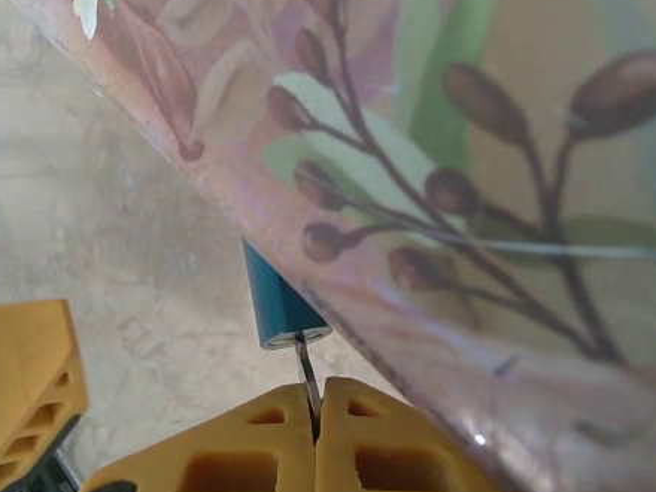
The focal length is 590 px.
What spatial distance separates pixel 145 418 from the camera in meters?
0.290

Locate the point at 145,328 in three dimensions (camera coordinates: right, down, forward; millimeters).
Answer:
(-85, 38, 276)

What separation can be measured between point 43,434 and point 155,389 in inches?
4.12

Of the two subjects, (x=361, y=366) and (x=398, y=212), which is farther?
(x=361, y=366)

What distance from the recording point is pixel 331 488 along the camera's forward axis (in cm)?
6.5

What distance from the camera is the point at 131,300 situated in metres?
0.284

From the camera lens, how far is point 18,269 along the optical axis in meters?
0.446

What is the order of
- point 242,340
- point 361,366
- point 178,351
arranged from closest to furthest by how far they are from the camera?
point 361,366 → point 242,340 → point 178,351

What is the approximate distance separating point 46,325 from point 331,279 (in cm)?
12.2

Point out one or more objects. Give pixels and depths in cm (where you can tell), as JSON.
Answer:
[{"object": "blue padlock", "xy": [284, 300], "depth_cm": 9.0}, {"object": "key", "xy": [307, 369]}]

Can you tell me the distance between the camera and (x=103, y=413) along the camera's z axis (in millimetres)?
337

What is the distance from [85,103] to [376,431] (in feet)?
0.909

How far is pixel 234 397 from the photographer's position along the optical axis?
0.726 ft

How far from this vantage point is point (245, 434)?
77 millimetres

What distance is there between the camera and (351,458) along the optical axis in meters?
0.071

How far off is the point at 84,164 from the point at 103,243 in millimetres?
46

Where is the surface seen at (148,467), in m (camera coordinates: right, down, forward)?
(-0.021, 0.025, 0.069)

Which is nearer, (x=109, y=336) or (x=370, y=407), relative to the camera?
(x=370, y=407)
